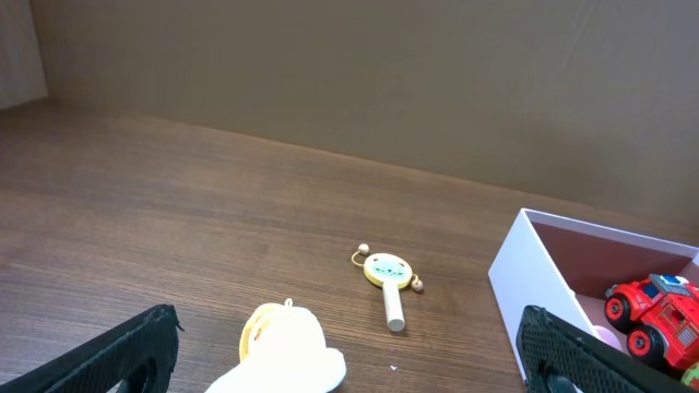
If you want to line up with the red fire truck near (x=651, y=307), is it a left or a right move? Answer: Right
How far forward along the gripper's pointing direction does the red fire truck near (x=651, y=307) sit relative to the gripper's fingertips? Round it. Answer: Around 19cm
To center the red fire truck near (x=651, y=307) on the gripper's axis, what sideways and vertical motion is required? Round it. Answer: Right 29cm and down 17cm
